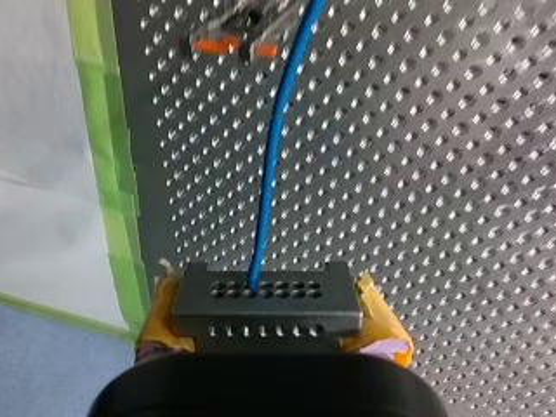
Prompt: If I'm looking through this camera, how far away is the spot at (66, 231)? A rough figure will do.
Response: Approximately 56 cm

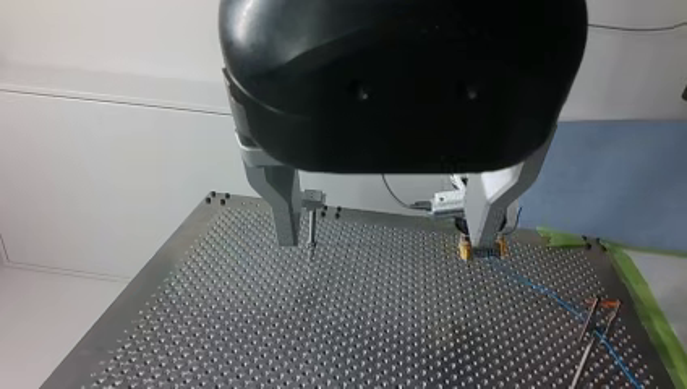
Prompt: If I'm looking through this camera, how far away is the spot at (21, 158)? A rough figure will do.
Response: Approximately 162 cm

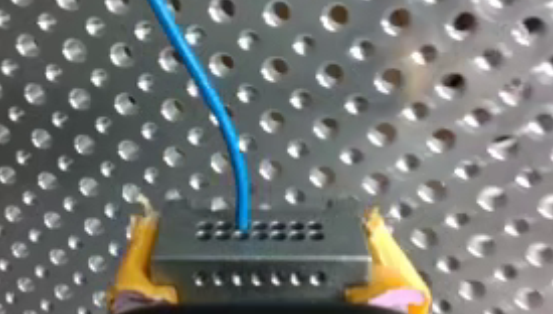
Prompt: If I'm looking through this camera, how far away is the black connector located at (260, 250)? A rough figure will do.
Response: Approximately 12 cm

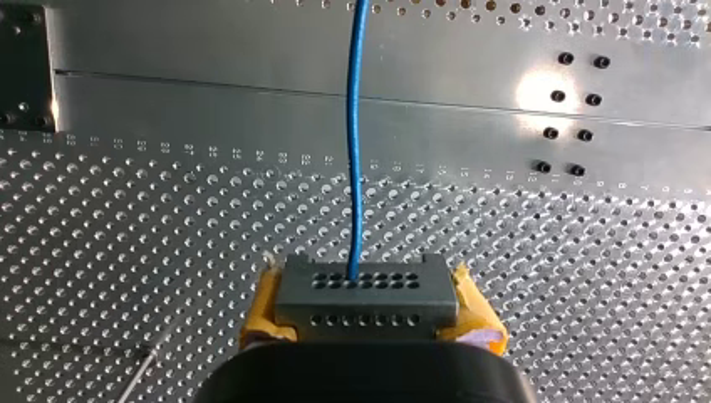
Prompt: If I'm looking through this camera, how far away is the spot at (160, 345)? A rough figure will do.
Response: Approximately 49 cm

